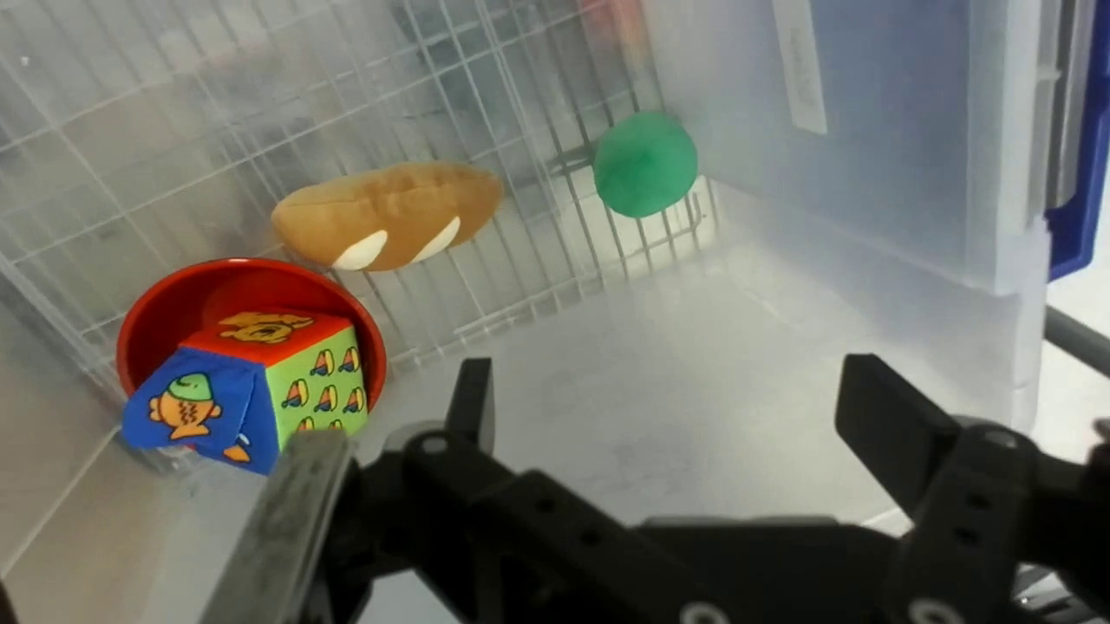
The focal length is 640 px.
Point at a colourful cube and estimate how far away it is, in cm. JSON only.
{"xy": [316, 381], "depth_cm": 39.6}
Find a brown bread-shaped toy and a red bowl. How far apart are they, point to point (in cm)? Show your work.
Brown bread-shaped toy: at (389, 213), depth ≈ 39.0 cm
Red bowl: at (129, 346), depth ≈ 39.3 cm
Gap across the image ≈ 18.1 cm
Depth gap = 39.3 - 39.0 = 0.3 cm
Total distance = sqrt(gap across the image^2 + depth gap^2) = sqrt(18.1^2 + 0.3^2) = 18.1 cm
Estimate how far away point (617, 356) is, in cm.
46.9
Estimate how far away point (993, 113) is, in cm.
20.7
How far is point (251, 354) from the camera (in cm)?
36.7
